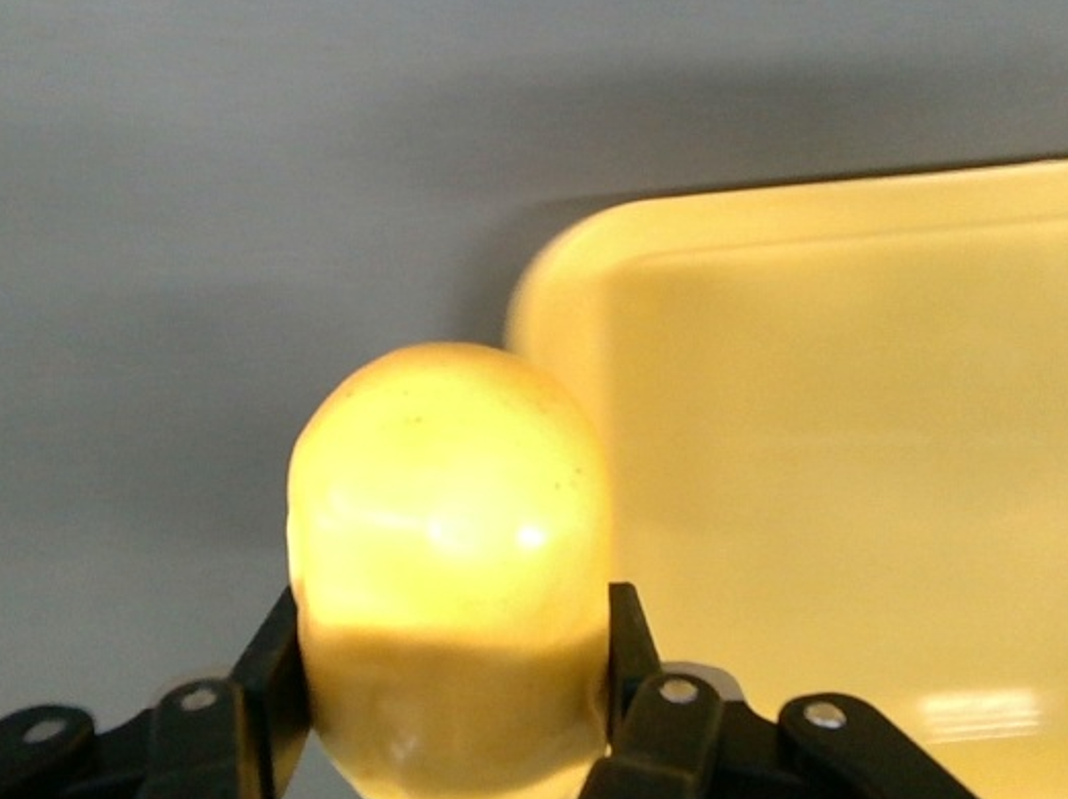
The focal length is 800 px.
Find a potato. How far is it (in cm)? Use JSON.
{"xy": [445, 533], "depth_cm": 11.9}
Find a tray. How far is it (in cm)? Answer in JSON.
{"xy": [876, 472], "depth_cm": 25.6}
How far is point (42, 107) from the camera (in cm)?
20.9
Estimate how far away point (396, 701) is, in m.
0.12
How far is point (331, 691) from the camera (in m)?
0.13
